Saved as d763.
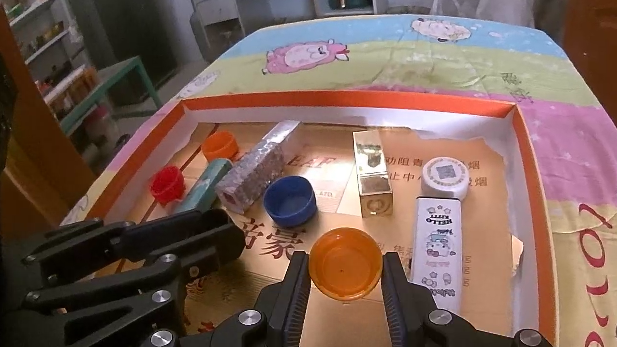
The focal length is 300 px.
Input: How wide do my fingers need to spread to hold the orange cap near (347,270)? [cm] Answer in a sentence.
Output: Side to side, the width of the orange cap near (347,270) is about 2.9 cm.
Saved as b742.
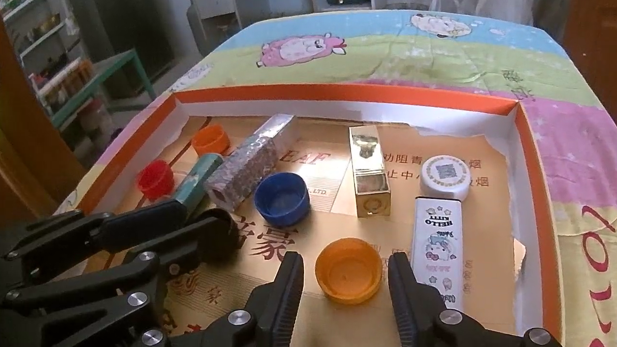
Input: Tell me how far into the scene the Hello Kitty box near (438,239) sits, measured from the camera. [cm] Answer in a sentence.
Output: The z-distance from the camera to the Hello Kitty box near (438,239) is 13.4 cm.
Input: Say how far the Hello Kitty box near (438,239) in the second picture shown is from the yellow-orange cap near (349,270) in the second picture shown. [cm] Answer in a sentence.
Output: The distance separating the Hello Kitty box near (438,239) in the second picture shown and the yellow-orange cap near (349,270) in the second picture shown is roughly 4.4 cm.
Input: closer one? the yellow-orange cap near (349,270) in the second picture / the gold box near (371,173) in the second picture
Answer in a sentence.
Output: Looking at the yellow-orange cap near (349,270) in the second picture and the gold box near (371,173) in the second picture, the camera sits closer to the yellow-orange cap.
